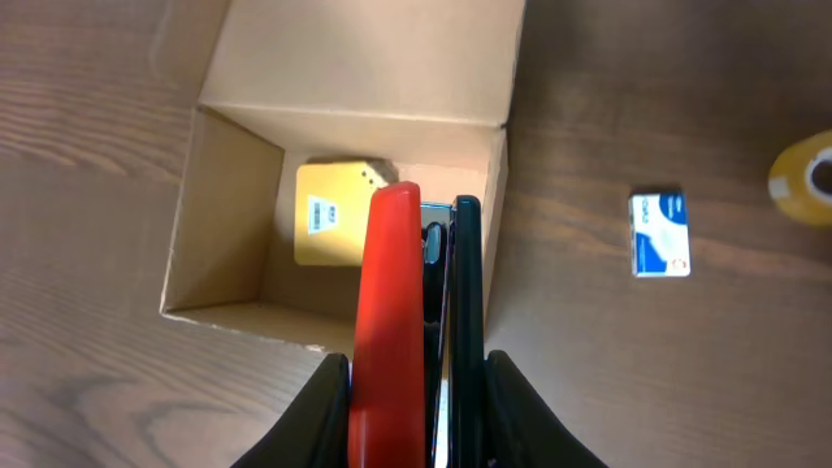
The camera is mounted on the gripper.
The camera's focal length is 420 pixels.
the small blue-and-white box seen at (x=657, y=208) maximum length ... 53 millimetres
